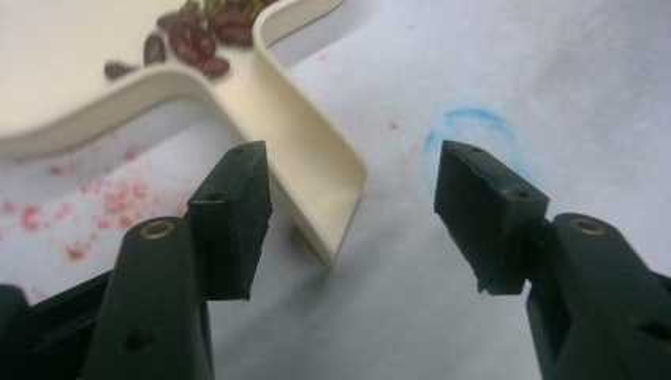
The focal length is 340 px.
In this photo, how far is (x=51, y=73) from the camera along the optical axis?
0.422ft

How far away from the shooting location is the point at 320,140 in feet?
0.43

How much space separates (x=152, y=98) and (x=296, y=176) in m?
0.06

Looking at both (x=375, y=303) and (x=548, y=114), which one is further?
(x=548, y=114)

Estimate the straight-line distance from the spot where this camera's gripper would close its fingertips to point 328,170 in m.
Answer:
0.02

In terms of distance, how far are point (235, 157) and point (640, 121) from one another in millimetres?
175

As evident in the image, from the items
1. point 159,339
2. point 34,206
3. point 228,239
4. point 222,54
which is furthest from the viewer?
point 222,54

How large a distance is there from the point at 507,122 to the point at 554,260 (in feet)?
0.31

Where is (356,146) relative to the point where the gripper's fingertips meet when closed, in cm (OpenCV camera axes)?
(0.3, -1.2, 2.5)

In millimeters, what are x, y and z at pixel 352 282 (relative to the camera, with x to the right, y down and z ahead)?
(6, 31, 116)

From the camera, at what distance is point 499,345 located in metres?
0.12

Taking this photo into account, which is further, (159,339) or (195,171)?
(195,171)

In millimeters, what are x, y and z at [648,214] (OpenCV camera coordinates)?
(126, 10, 137)

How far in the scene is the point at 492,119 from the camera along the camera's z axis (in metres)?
0.14

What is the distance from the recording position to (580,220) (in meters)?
0.07

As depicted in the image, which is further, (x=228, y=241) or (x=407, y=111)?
(x=407, y=111)

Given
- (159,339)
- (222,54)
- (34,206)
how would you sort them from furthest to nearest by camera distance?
(222,54)
(34,206)
(159,339)

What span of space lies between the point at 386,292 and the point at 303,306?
2.9cm

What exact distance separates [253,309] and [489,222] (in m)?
0.08

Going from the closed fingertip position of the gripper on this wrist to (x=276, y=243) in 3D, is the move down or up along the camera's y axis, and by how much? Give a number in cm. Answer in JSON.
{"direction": "down", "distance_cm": 2.3}

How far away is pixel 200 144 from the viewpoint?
126mm

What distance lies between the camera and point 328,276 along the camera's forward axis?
116mm

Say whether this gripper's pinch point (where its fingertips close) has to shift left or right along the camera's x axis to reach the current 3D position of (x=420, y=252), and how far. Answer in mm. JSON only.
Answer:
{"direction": "right", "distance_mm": 25}

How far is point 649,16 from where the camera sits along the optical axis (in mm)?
173

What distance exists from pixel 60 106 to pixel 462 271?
158mm

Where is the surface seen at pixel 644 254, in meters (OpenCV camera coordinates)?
(0.119, 0.025, 0.132)

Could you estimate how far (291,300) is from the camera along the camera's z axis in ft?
0.37
